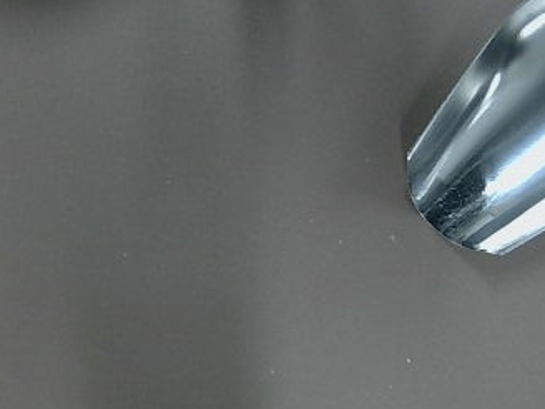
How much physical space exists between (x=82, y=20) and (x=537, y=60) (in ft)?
0.781

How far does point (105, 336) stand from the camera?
404 mm

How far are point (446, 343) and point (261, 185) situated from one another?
12.5 centimetres

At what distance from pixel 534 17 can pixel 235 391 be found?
24.0 centimetres

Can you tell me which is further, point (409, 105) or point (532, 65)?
point (409, 105)

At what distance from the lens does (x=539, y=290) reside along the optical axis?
389 mm

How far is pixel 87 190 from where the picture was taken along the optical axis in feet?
1.345

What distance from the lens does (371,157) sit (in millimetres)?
400

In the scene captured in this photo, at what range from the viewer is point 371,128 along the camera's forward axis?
40.1 centimetres

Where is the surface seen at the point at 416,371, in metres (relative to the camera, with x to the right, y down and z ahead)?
(0.074, 0.085, 0.391)

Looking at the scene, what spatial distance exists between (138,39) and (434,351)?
226mm

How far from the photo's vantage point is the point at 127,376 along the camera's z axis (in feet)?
1.319

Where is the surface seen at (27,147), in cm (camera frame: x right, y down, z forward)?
(-13.0, -3.1, 41.4)

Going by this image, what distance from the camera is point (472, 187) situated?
14.94 inches

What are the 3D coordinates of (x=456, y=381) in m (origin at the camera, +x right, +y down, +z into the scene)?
(0.094, 0.090, 0.390)

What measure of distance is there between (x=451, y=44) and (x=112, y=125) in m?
0.185

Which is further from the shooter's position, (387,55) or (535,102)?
(387,55)

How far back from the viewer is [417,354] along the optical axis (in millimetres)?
392

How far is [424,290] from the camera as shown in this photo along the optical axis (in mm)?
394

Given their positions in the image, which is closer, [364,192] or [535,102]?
[535,102]

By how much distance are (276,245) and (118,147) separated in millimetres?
99
